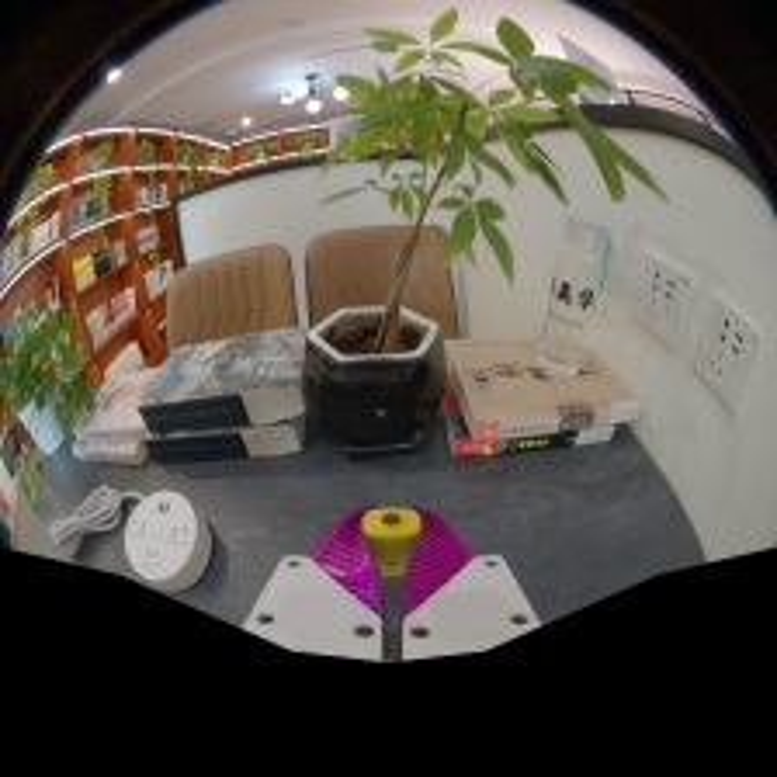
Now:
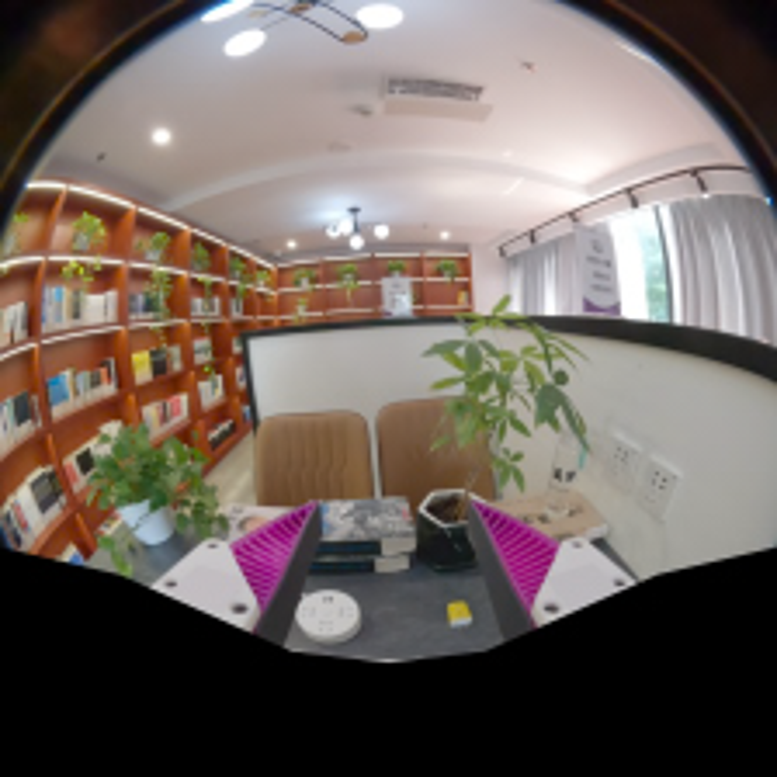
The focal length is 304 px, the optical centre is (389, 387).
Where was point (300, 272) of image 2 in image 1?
[255, 147]
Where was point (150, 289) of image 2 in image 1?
[92, 195]
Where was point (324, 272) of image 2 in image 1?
[281, 144]
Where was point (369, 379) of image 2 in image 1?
[310, 223]
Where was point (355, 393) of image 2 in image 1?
[295, 240]
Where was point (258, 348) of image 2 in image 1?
[188, 209]
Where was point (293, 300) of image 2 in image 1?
hidden
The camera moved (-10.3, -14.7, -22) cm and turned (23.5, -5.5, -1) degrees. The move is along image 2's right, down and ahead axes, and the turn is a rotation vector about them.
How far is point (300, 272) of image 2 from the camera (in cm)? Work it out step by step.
Same point in image 1: (255, 147)
Lens distortion: too large to triangulate
Estimated depth: about 460.2 cm
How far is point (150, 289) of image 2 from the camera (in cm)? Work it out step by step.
Same point in image 1: (92, 195)
Lens distortion: too large to triangulate
Estimated depth: about 169.3 cm
